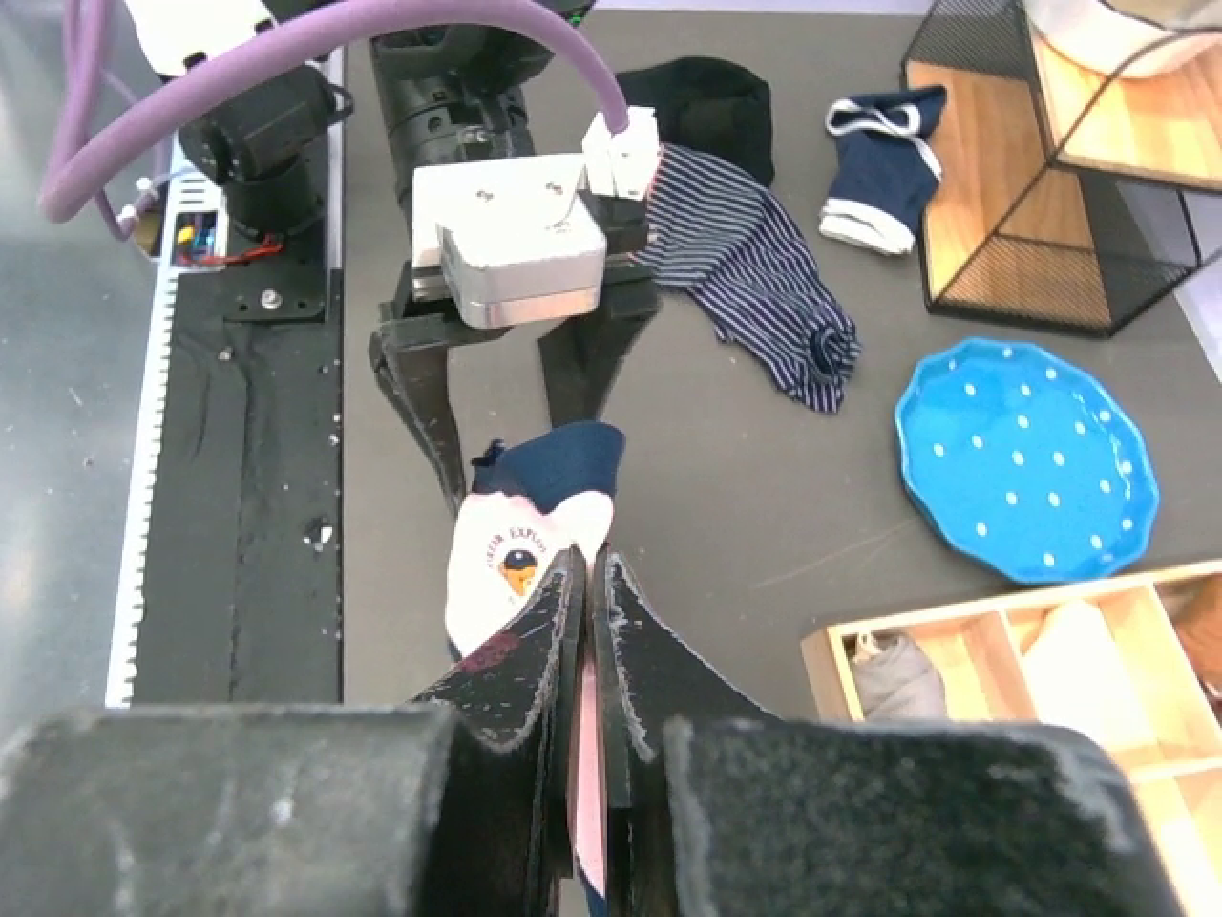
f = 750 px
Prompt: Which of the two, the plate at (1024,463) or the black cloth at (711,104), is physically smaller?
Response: black cloth

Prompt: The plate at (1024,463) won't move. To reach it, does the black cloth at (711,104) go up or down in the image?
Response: down

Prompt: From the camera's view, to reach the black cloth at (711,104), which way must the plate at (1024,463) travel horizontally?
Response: left

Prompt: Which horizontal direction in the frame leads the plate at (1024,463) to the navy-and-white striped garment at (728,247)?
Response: left

